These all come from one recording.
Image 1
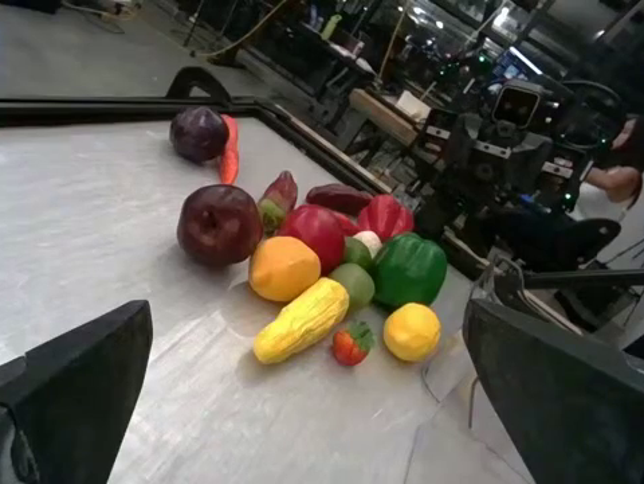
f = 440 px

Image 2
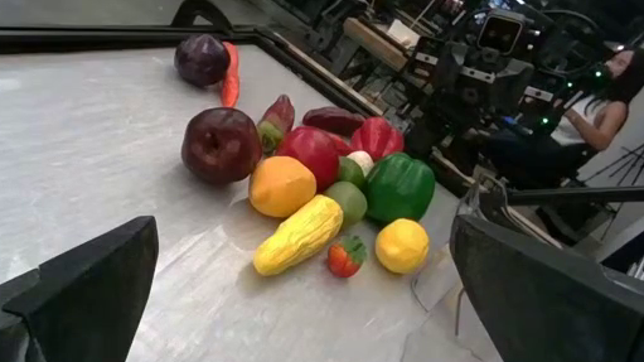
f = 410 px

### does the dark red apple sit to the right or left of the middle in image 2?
left

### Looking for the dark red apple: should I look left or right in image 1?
left

